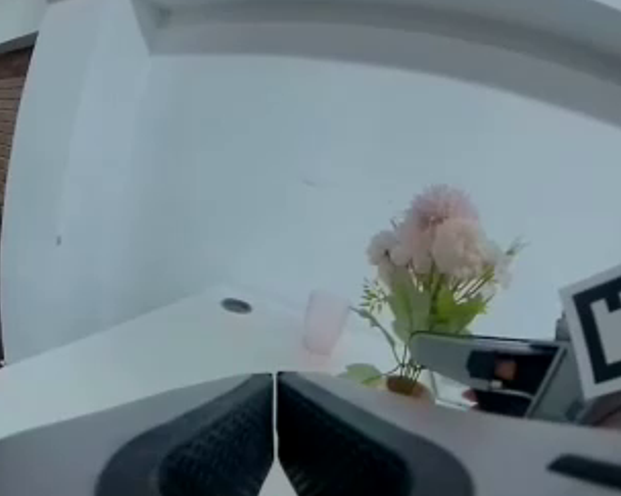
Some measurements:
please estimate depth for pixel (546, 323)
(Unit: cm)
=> 58.2 centimeters
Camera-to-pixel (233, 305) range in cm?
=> 63.6 centimeters
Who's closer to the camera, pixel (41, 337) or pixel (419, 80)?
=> Pixel (419, 80)
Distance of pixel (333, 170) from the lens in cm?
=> 65.4 centimeters
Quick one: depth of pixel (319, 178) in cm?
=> 66.3 centimeters
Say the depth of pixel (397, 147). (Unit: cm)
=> 61.5 centimeters
